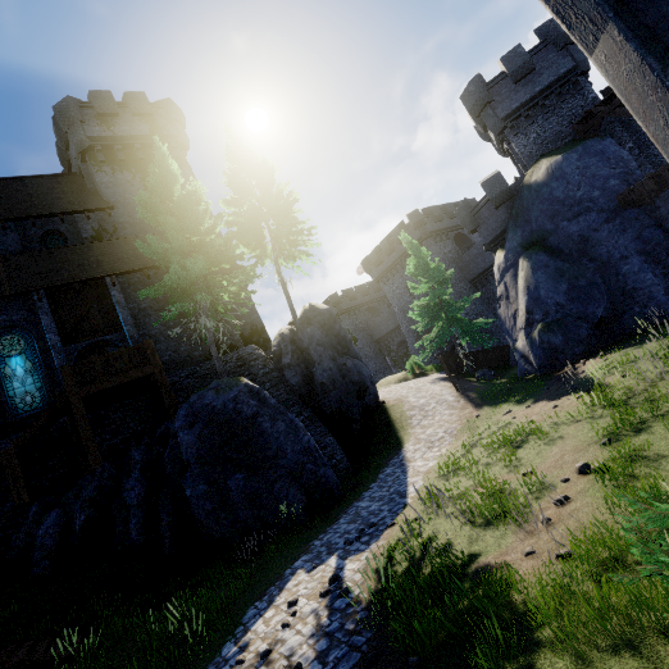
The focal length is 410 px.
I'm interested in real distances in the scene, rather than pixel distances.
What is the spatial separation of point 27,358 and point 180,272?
25.0 feet

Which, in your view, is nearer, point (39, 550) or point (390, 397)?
point (39, 550)

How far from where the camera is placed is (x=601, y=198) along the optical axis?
19.4 metres

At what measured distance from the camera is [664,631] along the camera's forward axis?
3.94 metres

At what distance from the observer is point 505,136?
25.4m

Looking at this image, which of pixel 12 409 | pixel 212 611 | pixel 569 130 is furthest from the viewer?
pixel 569 130

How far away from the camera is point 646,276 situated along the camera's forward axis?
58.0 feet

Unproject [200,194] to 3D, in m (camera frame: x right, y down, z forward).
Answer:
(-6.70, -7.09, 20.24)

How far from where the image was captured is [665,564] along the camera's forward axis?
3751 mm

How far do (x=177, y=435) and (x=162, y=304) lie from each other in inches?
313

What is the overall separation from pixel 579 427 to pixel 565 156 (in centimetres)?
1665

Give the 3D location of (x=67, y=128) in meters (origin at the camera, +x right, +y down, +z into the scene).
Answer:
(-17.06, -13.21, 25.62)

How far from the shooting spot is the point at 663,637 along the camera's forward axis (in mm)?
4022

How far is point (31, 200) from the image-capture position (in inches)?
944

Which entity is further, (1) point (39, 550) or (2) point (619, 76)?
(1) point (39, 550)

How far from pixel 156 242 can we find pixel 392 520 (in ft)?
47.2

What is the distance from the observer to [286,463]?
642 inches

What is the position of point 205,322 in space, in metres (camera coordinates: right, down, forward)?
(-5.73, -0.60, 18.40)

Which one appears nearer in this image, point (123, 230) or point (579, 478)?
point (579, 478)

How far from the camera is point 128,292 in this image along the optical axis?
20870 mm

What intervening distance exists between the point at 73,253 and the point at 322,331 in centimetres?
1362

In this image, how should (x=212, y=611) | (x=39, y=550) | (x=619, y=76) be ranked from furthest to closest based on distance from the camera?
1. (x=39, y=550)
2. (x=212, y=611)
3. (x=619, y=76)

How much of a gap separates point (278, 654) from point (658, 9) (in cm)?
923
